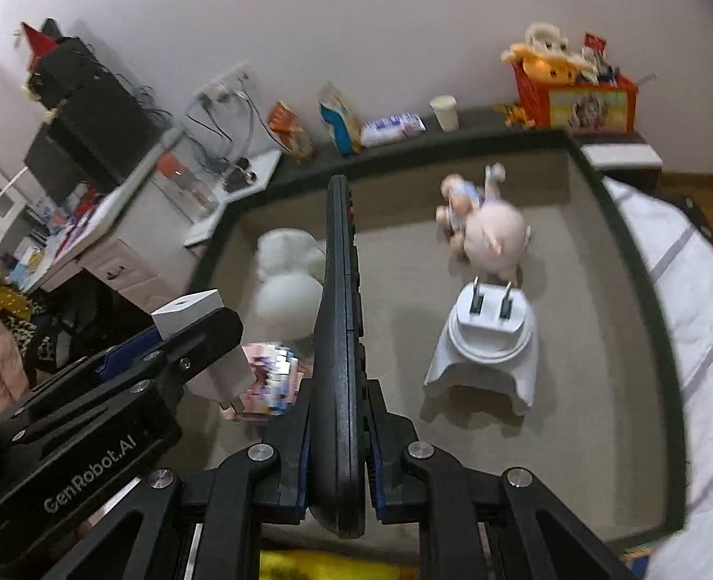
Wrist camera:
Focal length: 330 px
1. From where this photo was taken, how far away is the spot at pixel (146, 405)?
It's about 3 in away.
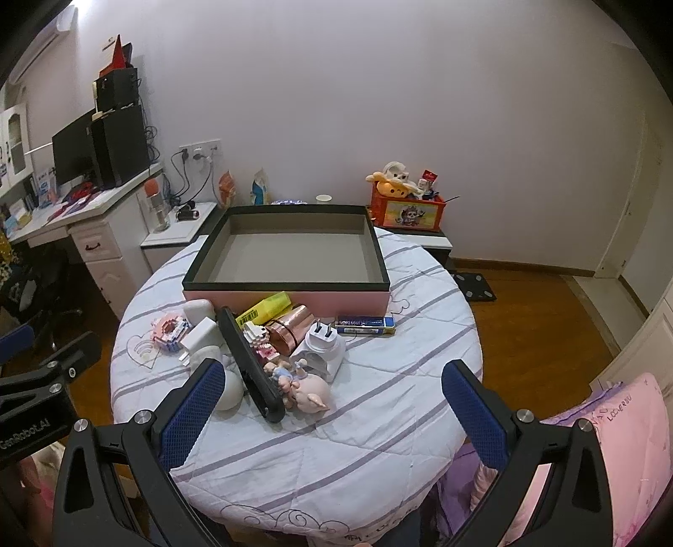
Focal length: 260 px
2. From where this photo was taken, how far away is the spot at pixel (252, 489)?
It's about 7 in away.
